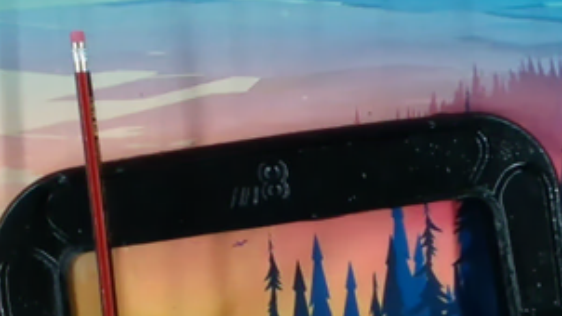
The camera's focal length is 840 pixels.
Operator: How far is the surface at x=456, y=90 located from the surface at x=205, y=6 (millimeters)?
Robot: 140 mm
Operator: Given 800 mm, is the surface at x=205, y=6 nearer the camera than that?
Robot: Yes
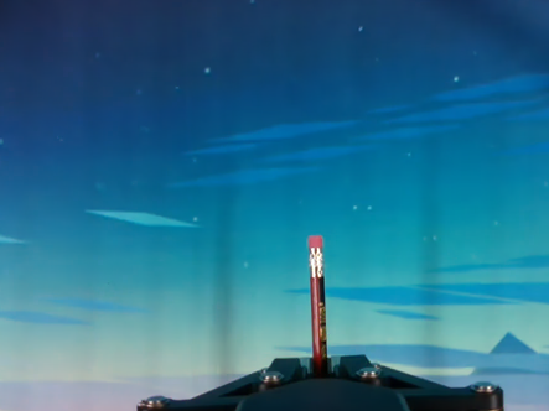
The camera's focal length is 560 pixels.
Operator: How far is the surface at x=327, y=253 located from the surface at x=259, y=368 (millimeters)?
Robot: 80 mm
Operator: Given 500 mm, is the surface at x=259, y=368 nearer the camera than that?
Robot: Yes
